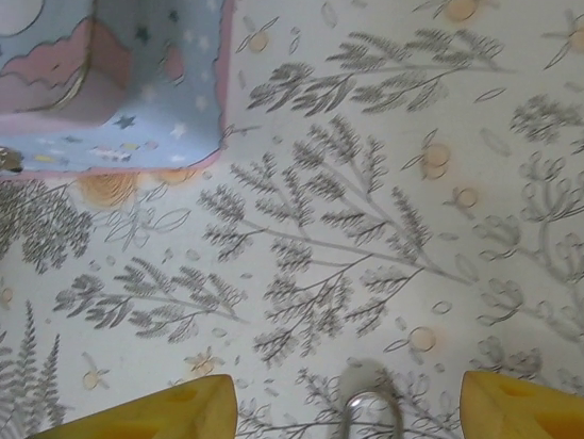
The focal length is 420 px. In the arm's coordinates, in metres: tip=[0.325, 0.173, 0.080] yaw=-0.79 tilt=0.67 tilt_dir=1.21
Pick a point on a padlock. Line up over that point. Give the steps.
Padlock: pixel (367, 433)
Going straight down, the gripper lands at: (402, 356)
Error right in the image ~ -0.015 m
Error up in the image ~ -0.028 m
Image right, in the arm's axes = (cos(yaw), sin(yaw)) = (cos(-0.79), sin(-0.79)) = (0.704, -0.710)
Image up, in the arm's axes = (-sin(yaw), cos(yaw)) = (0.710, 0.704)
Move = error right * image right + error up * image up = -0.015 * (0.704, -0.710) + (-0.028) * (0.710, 0.704) = (-0.030, -0.009) m
Target = tip + move = (0.325, 0.173) + (-0.030, -0.009) = (0.295, 0.164) m
Distance to move = sqrt((-0.030)**2 + (-0.009)**2) = 0.031 m
Lined up to begin with (within 0.02 m)? 0.031 >= 0.02, so no
